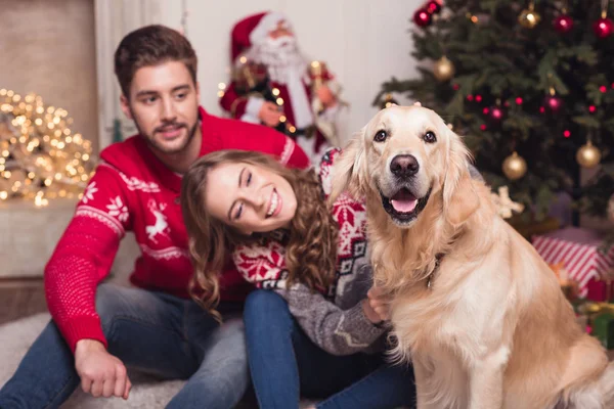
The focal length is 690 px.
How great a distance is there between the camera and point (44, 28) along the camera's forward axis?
3.78 metres

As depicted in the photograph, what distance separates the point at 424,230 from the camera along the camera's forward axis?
135 cm

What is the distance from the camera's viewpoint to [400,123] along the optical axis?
1.29 m

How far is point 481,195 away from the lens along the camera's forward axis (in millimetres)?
1364

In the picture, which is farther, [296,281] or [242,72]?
[242,72]

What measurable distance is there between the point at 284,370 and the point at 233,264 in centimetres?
43

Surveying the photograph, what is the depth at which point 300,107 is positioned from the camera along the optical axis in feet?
10.8

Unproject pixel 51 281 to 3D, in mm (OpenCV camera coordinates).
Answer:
(-598, 181, 1621)

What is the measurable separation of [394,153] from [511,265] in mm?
339

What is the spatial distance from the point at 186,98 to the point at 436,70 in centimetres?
128

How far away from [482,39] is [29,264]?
229cm

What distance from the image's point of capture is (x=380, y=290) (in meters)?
1.45

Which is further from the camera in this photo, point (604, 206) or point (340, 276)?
point (604, 206)

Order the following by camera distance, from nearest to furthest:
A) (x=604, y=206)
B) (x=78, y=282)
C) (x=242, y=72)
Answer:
(x=78, y=282) < (x=604, y=206) < (x=242, y=72)

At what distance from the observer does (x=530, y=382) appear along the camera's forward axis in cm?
141

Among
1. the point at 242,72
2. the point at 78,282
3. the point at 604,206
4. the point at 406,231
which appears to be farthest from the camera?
the point at 242,72

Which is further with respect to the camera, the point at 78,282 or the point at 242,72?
the point at 242,72

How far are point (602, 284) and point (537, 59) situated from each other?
0.90 m

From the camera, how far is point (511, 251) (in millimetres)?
1358

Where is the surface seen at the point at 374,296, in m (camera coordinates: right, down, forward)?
(0.14, 0.19, 1.47)

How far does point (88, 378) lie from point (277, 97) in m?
2.03

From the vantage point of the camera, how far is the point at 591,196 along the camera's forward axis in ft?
8.88

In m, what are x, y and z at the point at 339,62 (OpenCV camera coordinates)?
(0.18, -0.77, 3.79)
